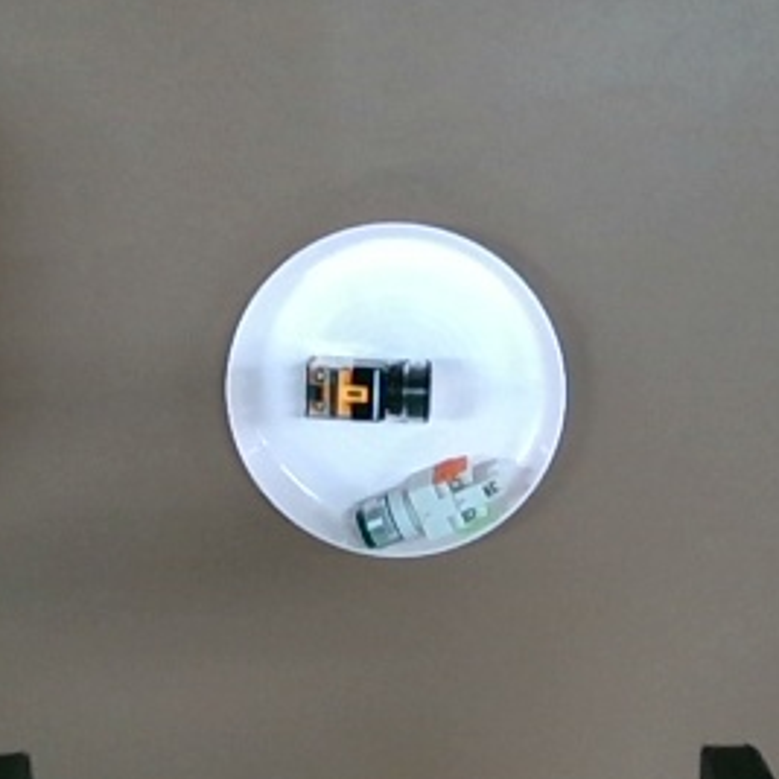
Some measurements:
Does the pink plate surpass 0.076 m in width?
yes
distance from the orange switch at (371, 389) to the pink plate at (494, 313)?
approximately 0.079 m
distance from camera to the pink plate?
approximately 0.614 m
